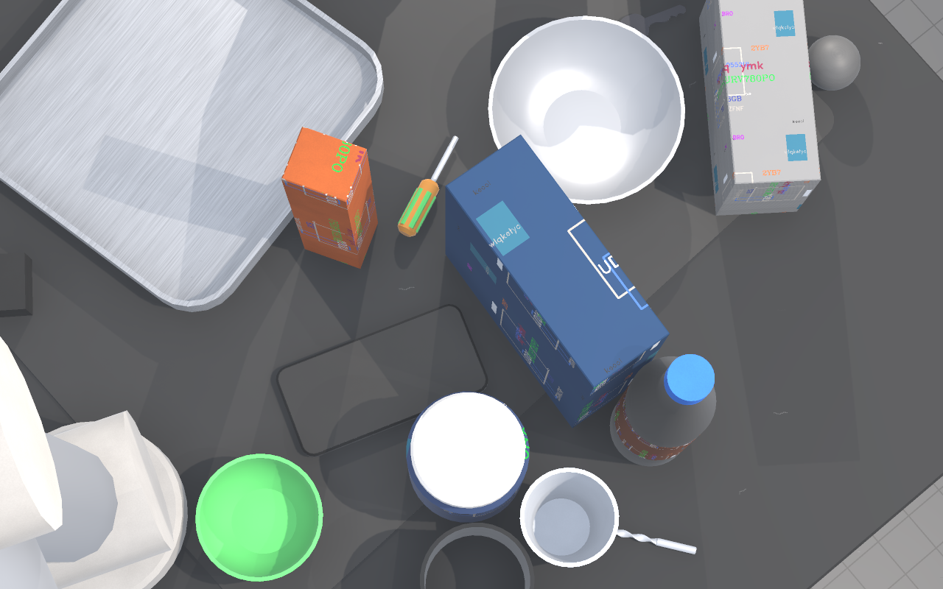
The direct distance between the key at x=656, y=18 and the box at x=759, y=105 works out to 0.15 meters.
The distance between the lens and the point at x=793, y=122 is 1.28 meters.
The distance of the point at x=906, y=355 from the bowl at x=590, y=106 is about 0.31 meters.
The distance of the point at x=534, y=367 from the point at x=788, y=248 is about 0.22 meters.
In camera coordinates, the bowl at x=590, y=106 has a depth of 1.37 meters.
